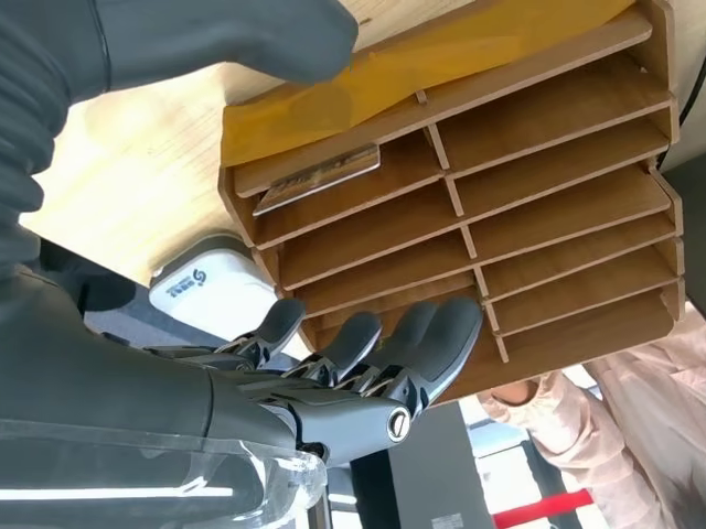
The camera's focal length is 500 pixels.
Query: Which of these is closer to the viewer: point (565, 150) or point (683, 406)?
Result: Point (565, 150).
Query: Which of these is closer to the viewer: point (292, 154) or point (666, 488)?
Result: Point (292, 154).
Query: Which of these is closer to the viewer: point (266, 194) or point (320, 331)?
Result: Point (266, 194).
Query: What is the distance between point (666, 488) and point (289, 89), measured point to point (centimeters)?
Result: About 97.4 cm.
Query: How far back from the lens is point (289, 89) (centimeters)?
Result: About 31.0 cm.
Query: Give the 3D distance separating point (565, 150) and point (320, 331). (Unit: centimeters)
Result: About 19.3 cm.
